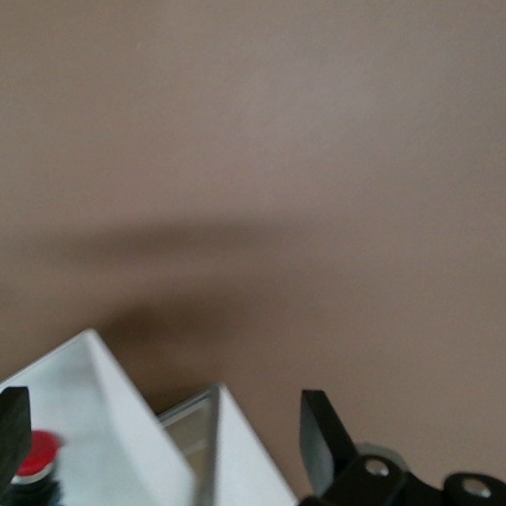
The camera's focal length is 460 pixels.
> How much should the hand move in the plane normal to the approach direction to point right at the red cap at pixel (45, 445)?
left by 9.8 centimeters; down by 10.9 centimeters
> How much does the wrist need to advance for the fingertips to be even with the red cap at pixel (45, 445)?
about 15.0 centimeters
